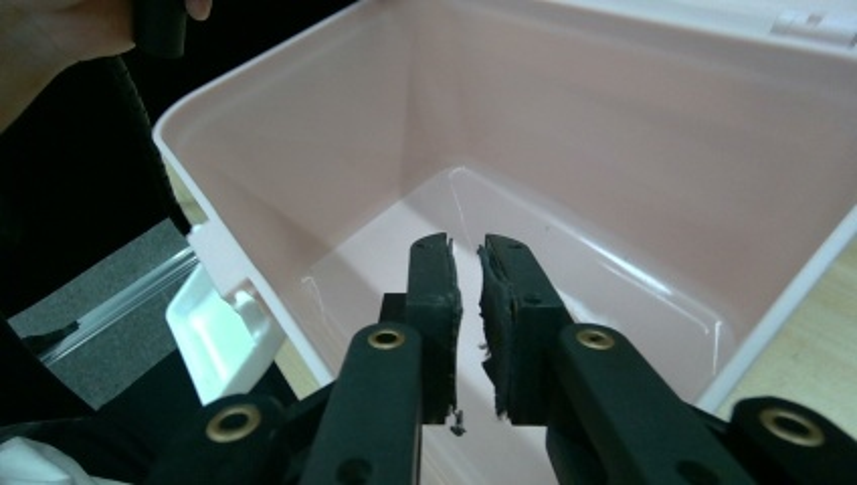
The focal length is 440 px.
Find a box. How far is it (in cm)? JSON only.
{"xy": [631, 142], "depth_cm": 18.5}
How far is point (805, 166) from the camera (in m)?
0.13
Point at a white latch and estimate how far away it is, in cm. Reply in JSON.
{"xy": [817, 25], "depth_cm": 12.2}
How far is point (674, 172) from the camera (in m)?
0.17
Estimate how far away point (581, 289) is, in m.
0.23
